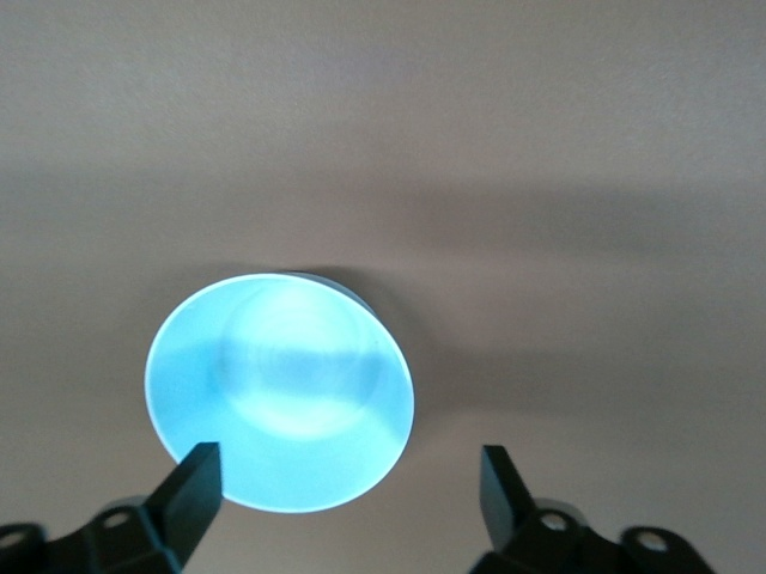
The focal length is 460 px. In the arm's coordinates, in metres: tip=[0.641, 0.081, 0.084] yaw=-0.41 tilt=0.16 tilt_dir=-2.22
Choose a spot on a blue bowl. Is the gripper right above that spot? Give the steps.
Blue bowl: at (278, 367)
Going straight down, the gripper lands at: (369, 360)
Error right in the image ~ -0.049 m
Error up in the image ~ -0.005 m
Image right, in the arm's axes = (cos(yaw), sin(yaw)) = (cos(-0.41), sin(-0.41)) = (0.917, -0.399)
Image up, in the arm's axes = (-sin(yaw), cos(yaw)) = (0.399, 0.917)
Move = error right * image right + error up * image up = -0.049 * (0.917, -0.399) + (-0.005) * (0.399, 0.917) = (-0.047, 0.015) m
New position = tip + move = (0.641, 0.081) + (-0.047, 0.015) = (0.594, 0.096) m
Length of the move = sqrt((-0.047)**2 + 0.015**2) = 0.049 m
Lined up (within 0.02 m)? 0.049 >= 0.02, so no
